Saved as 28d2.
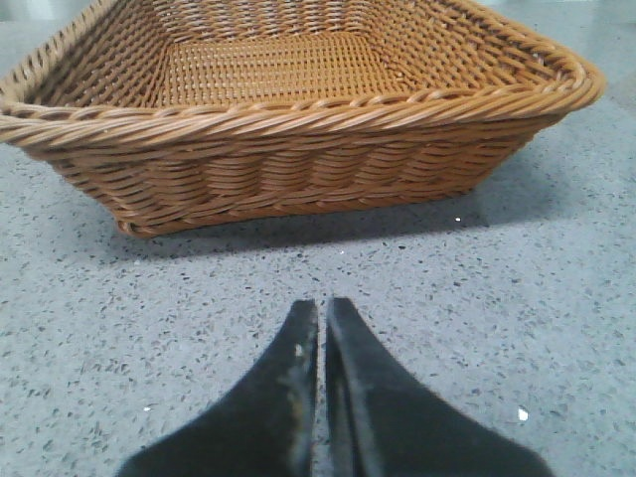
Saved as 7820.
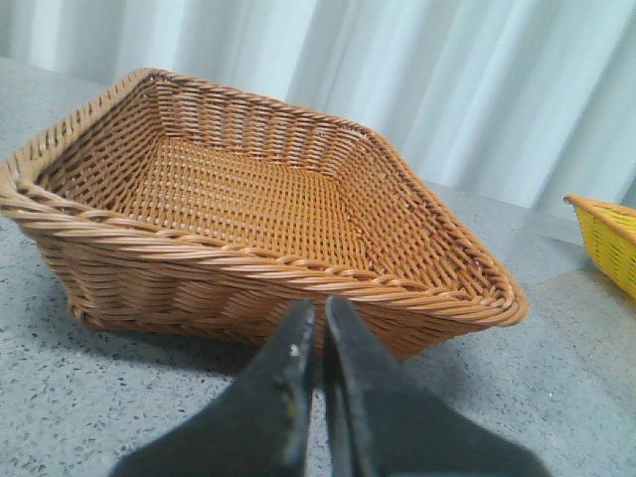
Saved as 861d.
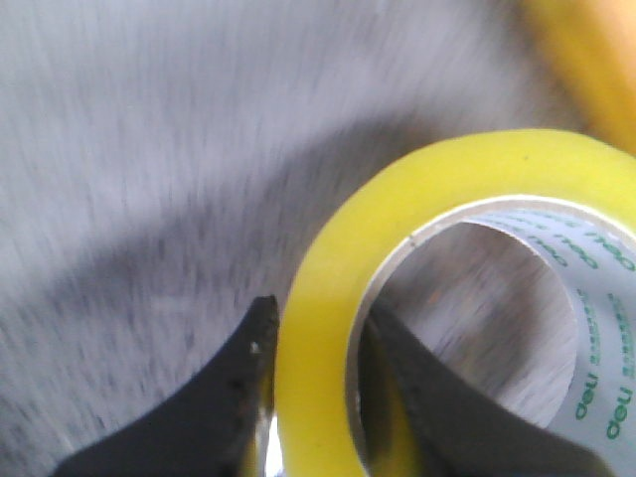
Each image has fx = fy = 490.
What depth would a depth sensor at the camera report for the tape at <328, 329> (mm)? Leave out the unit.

104

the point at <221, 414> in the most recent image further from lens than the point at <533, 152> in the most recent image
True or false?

False.

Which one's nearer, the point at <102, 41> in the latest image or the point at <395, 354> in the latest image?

point at <395, 354> in the latest image

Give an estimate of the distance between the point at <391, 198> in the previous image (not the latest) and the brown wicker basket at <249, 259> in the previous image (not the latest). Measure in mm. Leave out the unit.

218

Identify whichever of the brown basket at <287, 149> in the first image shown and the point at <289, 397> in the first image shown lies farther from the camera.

brown basket at <287, 149> in the first image shown

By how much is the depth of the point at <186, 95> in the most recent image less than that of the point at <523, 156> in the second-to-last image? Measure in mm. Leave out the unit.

545

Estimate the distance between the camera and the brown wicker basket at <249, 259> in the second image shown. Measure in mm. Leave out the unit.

186

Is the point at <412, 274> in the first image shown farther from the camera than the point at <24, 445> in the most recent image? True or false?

True.

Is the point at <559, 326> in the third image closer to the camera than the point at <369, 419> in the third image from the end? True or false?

False.

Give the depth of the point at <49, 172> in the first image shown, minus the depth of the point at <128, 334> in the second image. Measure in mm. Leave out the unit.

39

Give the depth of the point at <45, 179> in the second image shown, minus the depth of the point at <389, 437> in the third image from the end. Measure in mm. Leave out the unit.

148

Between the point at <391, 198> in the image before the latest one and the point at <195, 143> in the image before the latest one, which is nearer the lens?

point at <391, 198> in the image before the latest one

